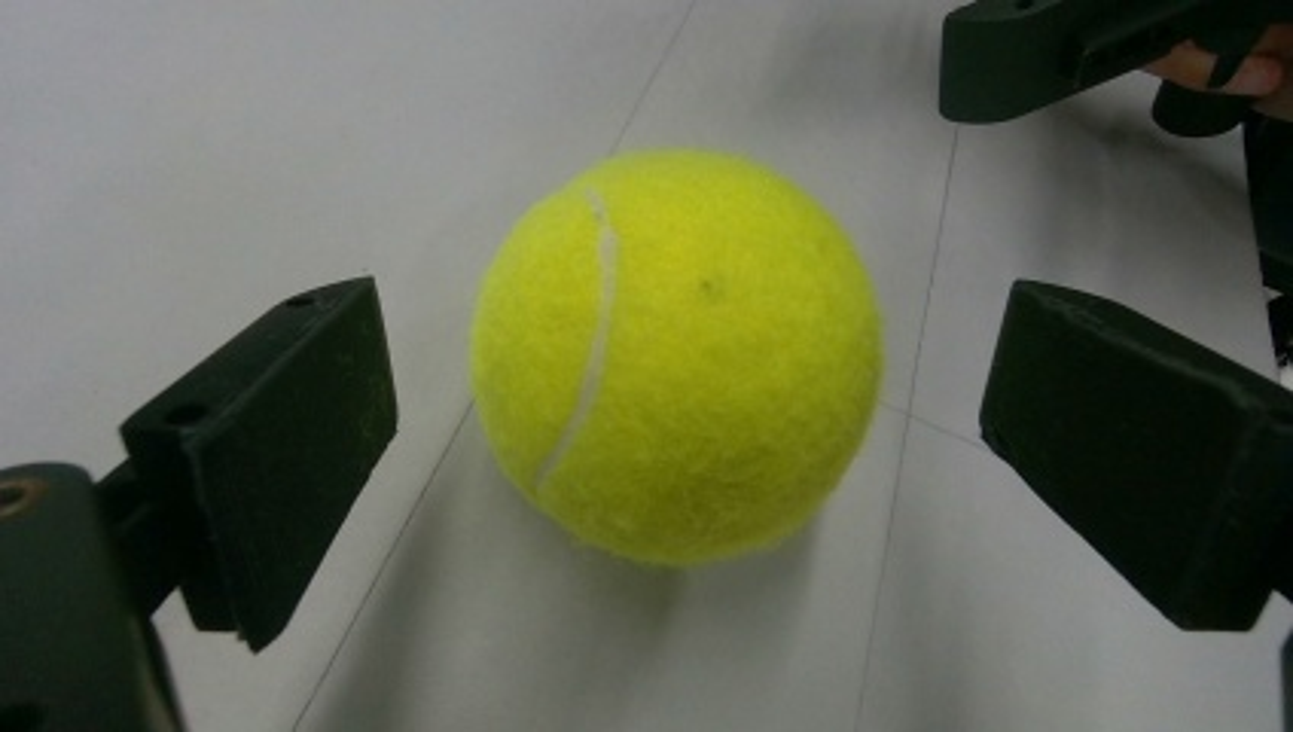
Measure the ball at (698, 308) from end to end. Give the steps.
Physical span ≈ 5.9 cm
Edges: (583, 539), (767, 171)
Span in the image = √((767 − 583)² + (539 − 171)²) = 411 px
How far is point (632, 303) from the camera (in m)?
0.08
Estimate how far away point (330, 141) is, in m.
0.16
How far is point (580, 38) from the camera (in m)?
0.19
